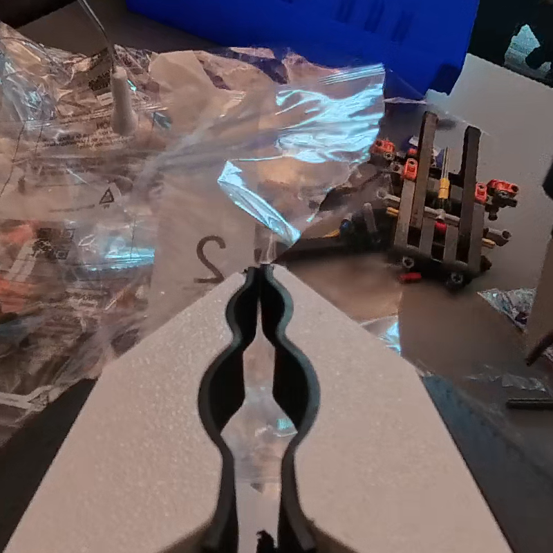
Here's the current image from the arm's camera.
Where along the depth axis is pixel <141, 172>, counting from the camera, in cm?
20.2 cm
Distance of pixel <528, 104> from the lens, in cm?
60.0 cm
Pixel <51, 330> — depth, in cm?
20.7 cm
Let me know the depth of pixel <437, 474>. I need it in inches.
3.0 in
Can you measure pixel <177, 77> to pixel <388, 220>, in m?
0.172 m
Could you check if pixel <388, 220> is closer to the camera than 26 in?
yes
